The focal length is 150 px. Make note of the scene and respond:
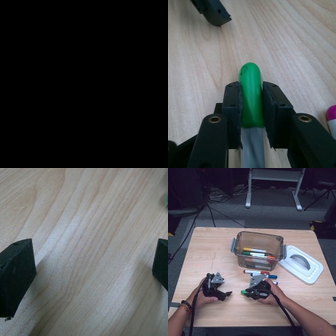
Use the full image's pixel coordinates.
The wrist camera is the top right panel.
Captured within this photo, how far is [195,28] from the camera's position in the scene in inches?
5.43

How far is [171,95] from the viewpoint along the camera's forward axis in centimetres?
11.0

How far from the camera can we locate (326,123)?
4.43 inches

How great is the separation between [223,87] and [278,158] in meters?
0.06

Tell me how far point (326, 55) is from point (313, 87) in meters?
0.04

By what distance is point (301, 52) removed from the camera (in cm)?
13.5

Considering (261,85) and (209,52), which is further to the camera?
(209,52)

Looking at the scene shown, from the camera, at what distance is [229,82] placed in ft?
0.39

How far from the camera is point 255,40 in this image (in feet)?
0.45

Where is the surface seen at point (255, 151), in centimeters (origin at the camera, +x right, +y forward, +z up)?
(0.1, 7.8, -3.5)

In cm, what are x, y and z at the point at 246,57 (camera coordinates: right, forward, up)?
(-0.5, 13.0, 2.3)

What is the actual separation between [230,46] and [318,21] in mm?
89

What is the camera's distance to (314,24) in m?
0.15

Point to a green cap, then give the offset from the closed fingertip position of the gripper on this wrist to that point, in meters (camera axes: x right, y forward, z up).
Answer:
(250, 75), offset (0.000, -0.020, 0.012)

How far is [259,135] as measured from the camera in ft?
0.27

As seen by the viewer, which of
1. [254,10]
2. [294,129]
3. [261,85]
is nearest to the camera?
[294,129]

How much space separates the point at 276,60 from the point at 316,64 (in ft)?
0.11
